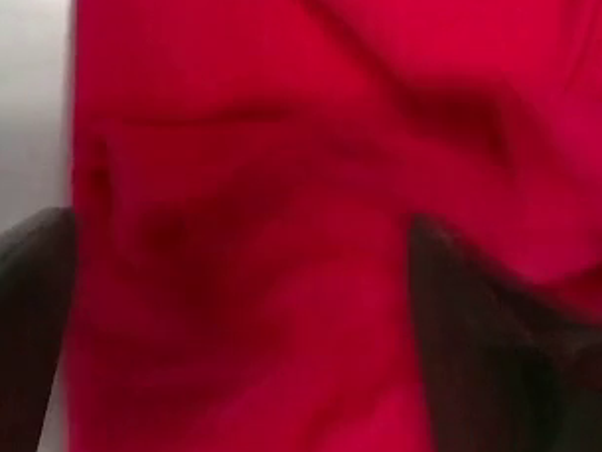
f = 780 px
### Does the surface at (310, 172) fall at a range of less than 40cm from the camera? Return a boolean.
true

### Tell me the distance between the surface at (310, 172) and the surface at (301, 4). (in cm)
4.6cm

### How far away does the surface at (156, 249) sit from the point where this was shot in cm?
20.7cm

